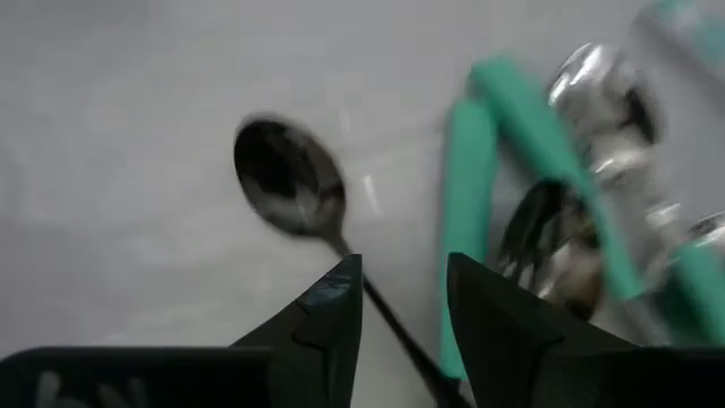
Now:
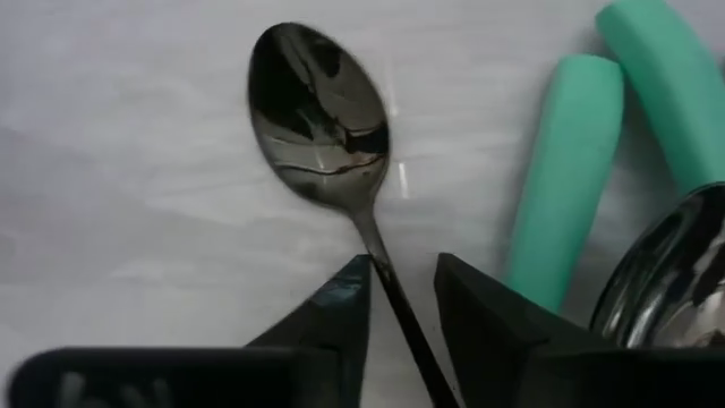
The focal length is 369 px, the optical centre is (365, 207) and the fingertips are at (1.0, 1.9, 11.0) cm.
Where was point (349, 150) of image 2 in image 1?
[321, 199]
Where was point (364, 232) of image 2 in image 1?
[341, 245]
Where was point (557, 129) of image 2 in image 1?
[456, 153]
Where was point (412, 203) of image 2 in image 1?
[372, 224]
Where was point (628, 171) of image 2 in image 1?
[509, 170]
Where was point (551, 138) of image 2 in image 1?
[452, 159]
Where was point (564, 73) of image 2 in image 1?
[456, 116]
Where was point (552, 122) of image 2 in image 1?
[454, 151]
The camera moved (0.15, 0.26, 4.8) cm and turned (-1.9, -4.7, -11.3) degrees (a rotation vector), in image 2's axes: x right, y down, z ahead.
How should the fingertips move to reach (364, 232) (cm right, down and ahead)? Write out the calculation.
Match in image 1: (341, 245)
Lens distortion: small
Corrected for the turn = (341, 245) rotated by (1.9, 4.7, 11.3) degrees = (365, 230)
Disparity in y = 230 − 232 = -2 px, too small to triangulate
Depth by eye ≈ 10.5 cm
Right of the camera = (x − centre x) × depth / focal length = (364 − 365) × 10.5 / 369 = 0.0 cm
Down from the camera = (y − centre y) × depth / focal length = (232 − 207) × 10.5 / 369 = 0.7 cm
Offset = (right, down, depth) − fingertips = (0.0, 0.7, 10.5) − (1.0, 1.9, 11.0) = (-1.0, -1.2, -0.5) cm
Between the fingers? maybe
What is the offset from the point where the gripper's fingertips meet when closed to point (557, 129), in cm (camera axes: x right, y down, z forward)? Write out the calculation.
Match in image 1: (456, 153)
Lens distortion: small
Corrected for the turn = (456, 153) rotated by (1.9, 4.7, 11.3) degrees = (500, 162)
Disparity in x = 500 − 557 = -57 px
Pixels from centre = 500 − 365 = 135 px
Depth = (focal length × move right − pixels from centre × move ahead) / disparity = (369 × 0.15 − 135 × 4.8) / (-57) = (55.35 − 648) / (-57) = -592.65 / (-57) = 10.4 cm
Right of the camera = (x − centre x) × depth / focal length = (557 − 365) × 10.4 / 369 = 5.4 cm
Down from the camera = (y − centre y) × depth / focal length = (129 − 207) × 10.4 / 369 = -2.2 cm
Offset = (right, down, depth) − fingertips = (5.4, -2.2, 10.4) − (1.0, 1.9, 11.0) = (4.4, -4.1, -0.6) cm
Between the fingers? no
